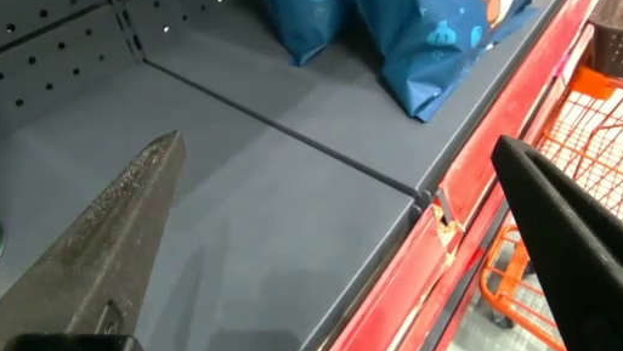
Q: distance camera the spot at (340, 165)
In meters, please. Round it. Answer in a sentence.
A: Along the camera's viewing axis, the spot at (340, 165) is 0.30 meters out.
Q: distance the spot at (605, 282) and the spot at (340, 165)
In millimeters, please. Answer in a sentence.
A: The spot at (605, 282) and the spot at (340, 165) are 224 millimeters apart.
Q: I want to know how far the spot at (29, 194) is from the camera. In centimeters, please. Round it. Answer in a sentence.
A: In camera coordinates, the spot at (29, 194) has a depth of 31 centimeters.
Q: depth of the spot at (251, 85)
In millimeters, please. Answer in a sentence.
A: The spot at (251, 85) has a depth from the camera of 356 millimeters.
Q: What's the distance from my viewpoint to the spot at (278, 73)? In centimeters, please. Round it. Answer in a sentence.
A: The camera sees the spot at (278, 73) at a depth of 37 centimeters.
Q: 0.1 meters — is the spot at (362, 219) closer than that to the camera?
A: no
